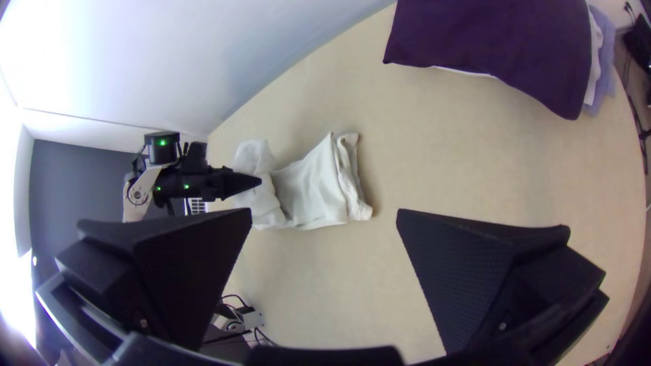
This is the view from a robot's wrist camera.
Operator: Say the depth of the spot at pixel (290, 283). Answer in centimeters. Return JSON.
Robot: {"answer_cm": 49.1}
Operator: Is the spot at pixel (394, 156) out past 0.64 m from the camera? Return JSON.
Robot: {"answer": false}
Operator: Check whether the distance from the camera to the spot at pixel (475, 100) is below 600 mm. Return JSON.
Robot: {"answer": true}
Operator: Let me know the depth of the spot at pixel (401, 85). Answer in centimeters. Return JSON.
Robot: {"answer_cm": 36.5}
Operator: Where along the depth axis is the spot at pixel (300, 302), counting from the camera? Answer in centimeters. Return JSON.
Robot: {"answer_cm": 46.4}
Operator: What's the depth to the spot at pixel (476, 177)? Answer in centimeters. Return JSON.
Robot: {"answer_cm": 27.3}
